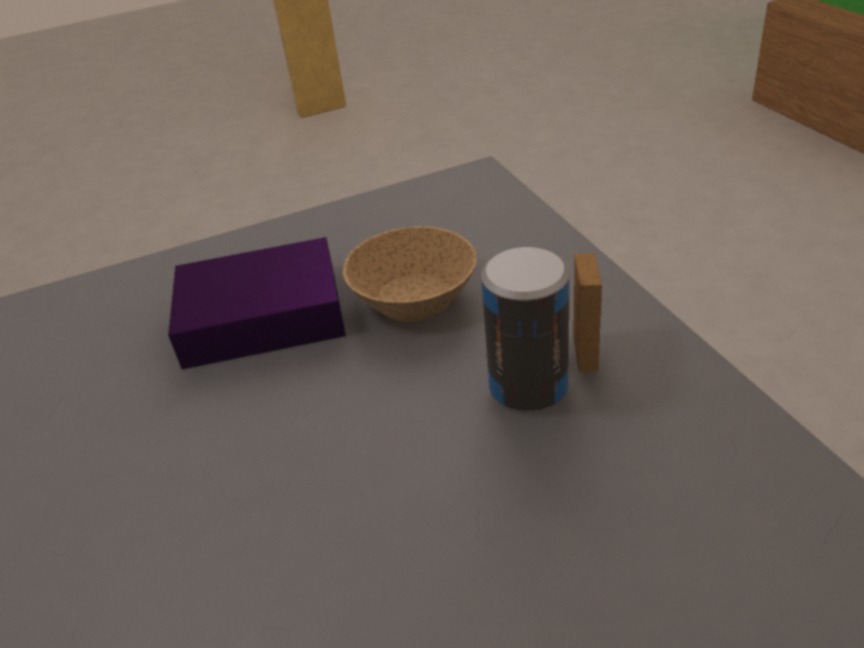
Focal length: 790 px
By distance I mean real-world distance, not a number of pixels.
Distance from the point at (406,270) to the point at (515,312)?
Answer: 9.9 inches
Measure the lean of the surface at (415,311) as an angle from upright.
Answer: 32°
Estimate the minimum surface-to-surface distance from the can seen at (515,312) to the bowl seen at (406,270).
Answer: 2.9 inches
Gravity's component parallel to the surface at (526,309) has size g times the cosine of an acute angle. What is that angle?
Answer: 0°
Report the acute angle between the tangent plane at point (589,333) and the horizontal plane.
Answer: 90°
